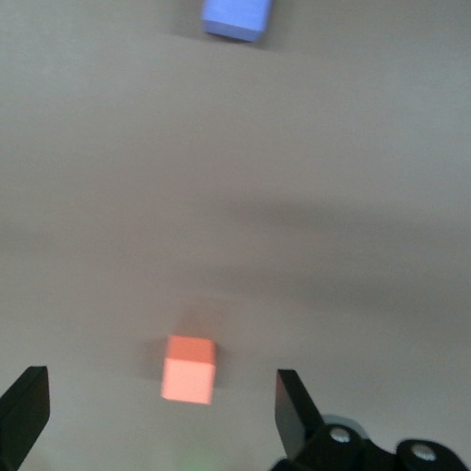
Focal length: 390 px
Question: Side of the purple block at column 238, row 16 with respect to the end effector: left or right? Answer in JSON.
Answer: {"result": "right"}

